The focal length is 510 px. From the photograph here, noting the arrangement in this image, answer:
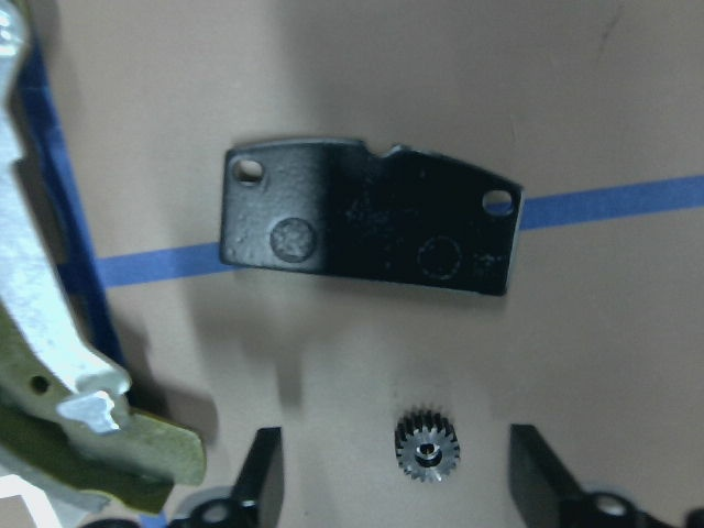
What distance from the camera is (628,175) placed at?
159mm

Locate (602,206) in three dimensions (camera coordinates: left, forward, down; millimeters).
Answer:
(-78, 162, -19)

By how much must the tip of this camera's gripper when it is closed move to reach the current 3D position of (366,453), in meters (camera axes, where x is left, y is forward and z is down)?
(0.008, 0.021, 0.009)

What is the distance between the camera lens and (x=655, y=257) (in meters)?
0.165

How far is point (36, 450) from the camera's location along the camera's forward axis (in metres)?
0.154

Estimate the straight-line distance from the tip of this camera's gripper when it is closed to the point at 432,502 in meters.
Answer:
0.042

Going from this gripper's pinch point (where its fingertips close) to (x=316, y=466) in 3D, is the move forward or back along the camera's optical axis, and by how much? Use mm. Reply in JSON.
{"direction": "forward", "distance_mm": 22}

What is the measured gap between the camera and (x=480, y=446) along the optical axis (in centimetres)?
18.1

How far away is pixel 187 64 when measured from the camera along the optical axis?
0.497ft

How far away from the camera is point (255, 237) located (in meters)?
0.154

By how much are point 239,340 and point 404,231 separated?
67 millimetres

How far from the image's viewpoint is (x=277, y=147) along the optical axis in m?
0.149

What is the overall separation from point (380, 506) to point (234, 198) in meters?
0.122

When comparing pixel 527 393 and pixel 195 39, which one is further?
pixel 527 393

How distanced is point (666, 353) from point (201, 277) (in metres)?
0.158

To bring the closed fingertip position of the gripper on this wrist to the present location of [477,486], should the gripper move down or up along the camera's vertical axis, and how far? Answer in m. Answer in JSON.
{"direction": "down", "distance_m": 0.022}

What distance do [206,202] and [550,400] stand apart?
5.26 inches

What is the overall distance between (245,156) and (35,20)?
7.3cm

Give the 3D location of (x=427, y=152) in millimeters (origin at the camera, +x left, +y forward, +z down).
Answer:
(-21, 148, -33)

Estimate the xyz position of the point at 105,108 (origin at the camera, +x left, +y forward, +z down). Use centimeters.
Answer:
(7.6, 15.4, -4.8)

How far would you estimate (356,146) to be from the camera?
0.148 metres

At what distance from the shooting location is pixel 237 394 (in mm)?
176

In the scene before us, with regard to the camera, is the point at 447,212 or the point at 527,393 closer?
the point at 447,212

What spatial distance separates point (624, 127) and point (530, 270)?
0.169 ft
